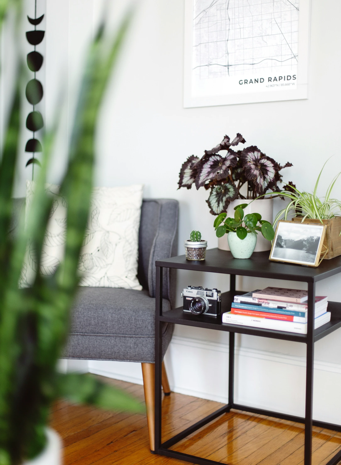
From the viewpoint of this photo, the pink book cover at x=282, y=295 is 83.5 in away.
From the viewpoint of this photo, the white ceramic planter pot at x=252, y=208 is 90.6 in away.
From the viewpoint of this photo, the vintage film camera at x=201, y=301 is 86.7 in away.
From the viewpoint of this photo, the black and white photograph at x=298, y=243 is 85.2 in away.
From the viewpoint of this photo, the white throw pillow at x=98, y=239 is 99.4 in away.
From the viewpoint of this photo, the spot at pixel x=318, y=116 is 93.8 in away.
